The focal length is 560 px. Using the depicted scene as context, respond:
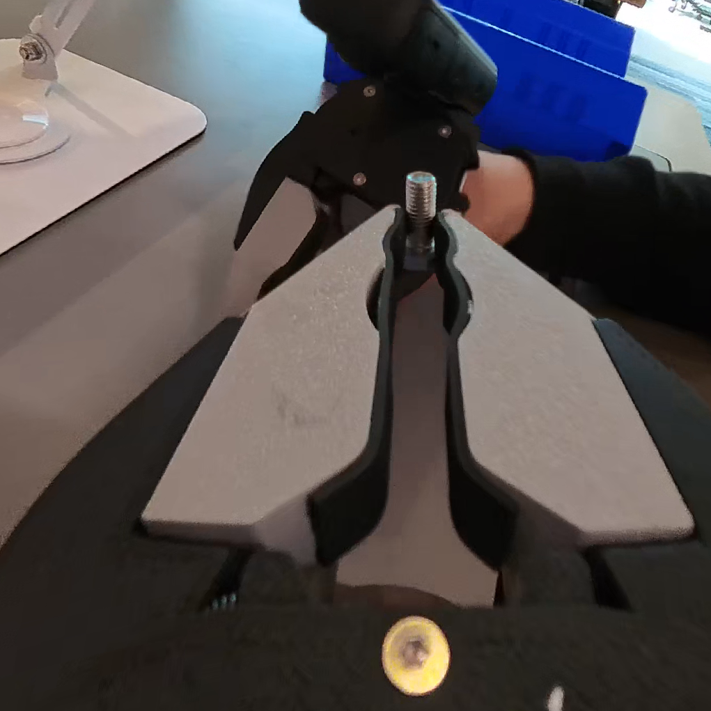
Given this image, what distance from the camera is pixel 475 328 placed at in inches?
3.63

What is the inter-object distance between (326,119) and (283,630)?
22.5cm

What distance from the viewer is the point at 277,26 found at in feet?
1.816

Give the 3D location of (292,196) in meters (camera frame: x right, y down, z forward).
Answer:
(-0.027, -0.072, 0.245)

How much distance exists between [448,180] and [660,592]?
191 mm

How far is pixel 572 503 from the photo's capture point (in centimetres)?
6.8

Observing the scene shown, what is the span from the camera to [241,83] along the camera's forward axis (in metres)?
0.459

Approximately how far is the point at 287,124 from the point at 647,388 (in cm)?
41.3

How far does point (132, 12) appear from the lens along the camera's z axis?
502 mm

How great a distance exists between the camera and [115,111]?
38.5 centimetres

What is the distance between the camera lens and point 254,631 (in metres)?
0.058

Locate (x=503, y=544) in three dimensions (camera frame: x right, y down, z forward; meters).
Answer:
(0.020, 0.023, 0.075)

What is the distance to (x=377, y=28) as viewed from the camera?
0.502 feet

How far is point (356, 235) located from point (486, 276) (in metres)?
0.030

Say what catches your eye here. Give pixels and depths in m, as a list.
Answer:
- bolt (420, 201): 0.132 m
- blue plastic bins (549, 60): 0.405 m
